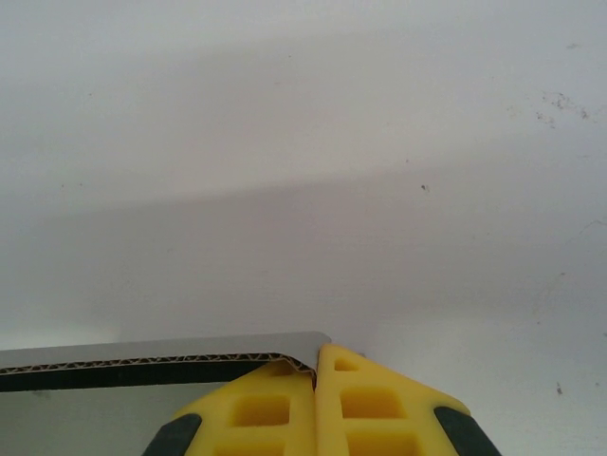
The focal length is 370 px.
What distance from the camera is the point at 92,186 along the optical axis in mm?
278

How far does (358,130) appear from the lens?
0.826 feet

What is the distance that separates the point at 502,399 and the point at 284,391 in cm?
16.4

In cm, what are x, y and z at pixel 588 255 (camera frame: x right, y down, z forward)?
(15.5, 1.5, 20.1)

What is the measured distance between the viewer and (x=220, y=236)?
0.805 feet

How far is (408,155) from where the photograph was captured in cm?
23.9

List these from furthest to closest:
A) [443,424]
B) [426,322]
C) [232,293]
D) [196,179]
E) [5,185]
[5,185] → [196,179] → [232,293] → [426,322] → [443,424]

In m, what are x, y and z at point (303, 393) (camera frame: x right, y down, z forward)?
(0.000, 0.032, 0.071)

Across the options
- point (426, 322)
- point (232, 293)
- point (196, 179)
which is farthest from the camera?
point (196, 179)

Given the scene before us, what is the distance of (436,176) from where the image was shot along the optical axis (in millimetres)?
231

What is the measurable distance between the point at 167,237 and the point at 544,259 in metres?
0.233

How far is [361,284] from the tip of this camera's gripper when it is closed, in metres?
0.129

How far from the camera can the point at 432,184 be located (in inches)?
9.05

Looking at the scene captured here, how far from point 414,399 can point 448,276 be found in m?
0.157

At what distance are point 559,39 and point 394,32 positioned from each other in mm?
109

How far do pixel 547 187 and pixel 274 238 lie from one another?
0.167 metres

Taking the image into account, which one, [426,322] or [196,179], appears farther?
[196,179]

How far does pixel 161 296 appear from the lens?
9.41 inches

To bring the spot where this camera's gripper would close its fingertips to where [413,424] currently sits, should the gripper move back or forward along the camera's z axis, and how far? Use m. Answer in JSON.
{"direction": "back", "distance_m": 0.033}

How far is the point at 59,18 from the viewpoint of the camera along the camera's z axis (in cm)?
34.7

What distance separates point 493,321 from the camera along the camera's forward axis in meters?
0.199

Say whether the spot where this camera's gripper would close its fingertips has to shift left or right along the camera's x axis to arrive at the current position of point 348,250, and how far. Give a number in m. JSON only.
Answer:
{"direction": "right", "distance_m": 0.025}

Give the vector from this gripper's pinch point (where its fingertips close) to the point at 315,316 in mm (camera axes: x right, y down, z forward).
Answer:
(5, 17, 124)

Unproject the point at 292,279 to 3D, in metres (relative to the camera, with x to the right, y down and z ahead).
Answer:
(-0.008, 0.032, 0.227)

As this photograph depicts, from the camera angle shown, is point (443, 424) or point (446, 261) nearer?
point (443, 424)

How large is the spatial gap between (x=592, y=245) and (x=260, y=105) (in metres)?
0.227

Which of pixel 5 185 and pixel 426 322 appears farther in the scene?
pixel 5 185
